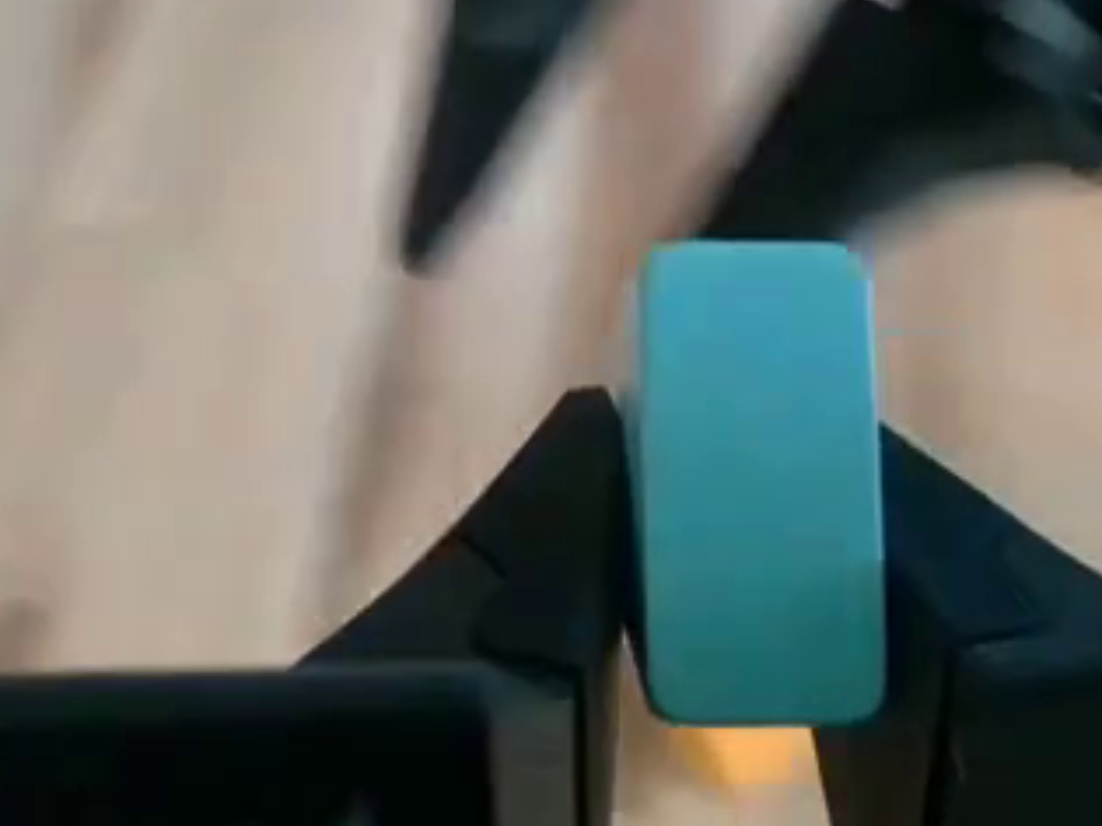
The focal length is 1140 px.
* **the teal block at pixel [757, 341] longest dimension:** 3 centimetres
